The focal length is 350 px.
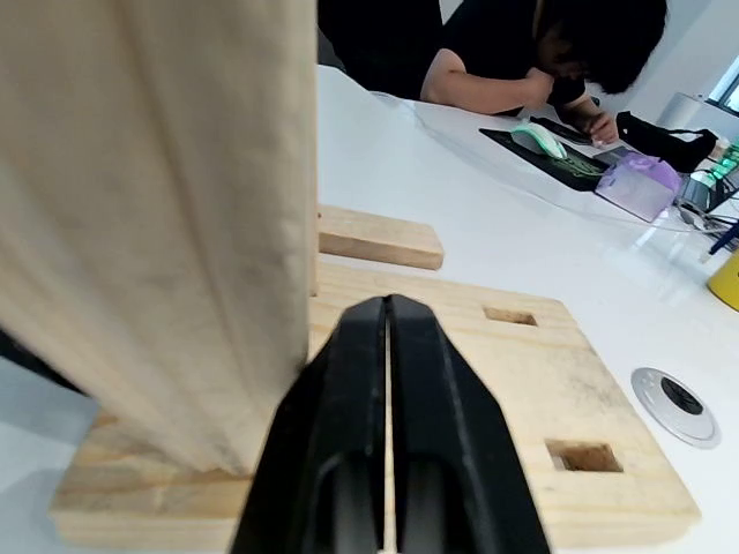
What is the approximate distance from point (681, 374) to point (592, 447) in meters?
0.177

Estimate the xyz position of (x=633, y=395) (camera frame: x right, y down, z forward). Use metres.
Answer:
(0.170, 0.065, 0.231)

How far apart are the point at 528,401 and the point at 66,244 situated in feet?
0.569

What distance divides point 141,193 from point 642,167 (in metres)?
0.695

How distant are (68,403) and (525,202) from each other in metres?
0.481

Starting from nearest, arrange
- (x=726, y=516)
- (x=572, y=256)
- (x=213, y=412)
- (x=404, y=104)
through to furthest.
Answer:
(x=213, y=412) → (x=726, y=516) → (x=572, y=256) → (x=404, y=104)

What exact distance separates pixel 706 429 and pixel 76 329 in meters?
0.320

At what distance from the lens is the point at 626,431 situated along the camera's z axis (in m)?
0.160

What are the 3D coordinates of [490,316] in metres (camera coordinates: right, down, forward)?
(0.071, 0.012, 0.216)

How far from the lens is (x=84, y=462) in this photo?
104mm

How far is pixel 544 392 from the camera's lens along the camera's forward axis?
0.170 metres

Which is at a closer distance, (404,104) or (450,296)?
(450,296)

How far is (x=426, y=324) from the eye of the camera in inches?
2.94

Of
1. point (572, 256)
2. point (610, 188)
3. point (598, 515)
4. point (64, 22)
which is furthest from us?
point (610, 188)

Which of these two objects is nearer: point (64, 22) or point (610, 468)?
point (64, 22)

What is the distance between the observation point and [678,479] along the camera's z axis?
147mm

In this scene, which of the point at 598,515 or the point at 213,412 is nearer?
the point at 213,412

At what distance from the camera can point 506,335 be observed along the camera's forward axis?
19.8 centimetres

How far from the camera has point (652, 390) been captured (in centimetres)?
23.7

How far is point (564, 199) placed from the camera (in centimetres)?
51.7

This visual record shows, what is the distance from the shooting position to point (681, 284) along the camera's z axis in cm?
40.1

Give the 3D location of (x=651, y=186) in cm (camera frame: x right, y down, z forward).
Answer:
(42.1, -16.8, 53.3)

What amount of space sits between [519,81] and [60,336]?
969 mm
